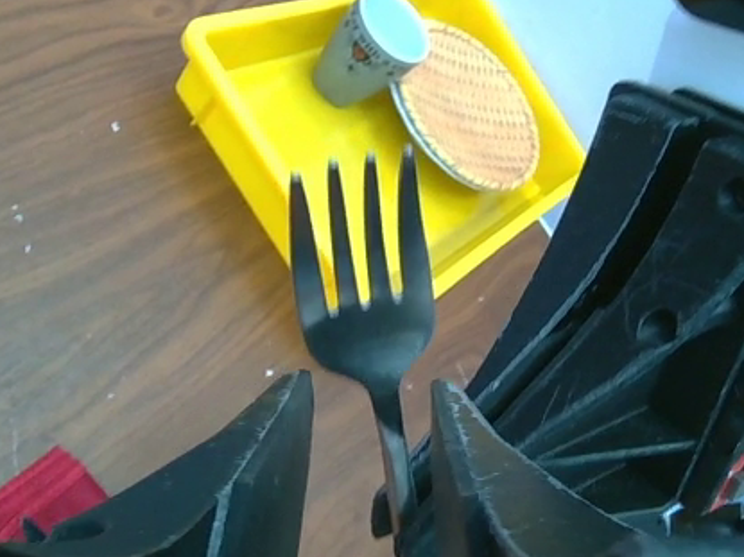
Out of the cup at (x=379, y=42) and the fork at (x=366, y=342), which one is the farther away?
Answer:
cup
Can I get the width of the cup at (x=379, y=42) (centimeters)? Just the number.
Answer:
6.1
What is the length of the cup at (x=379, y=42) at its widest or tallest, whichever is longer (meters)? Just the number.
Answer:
0.103
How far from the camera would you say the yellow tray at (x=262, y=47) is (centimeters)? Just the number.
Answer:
54.4
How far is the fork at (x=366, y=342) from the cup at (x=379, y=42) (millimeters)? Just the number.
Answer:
438
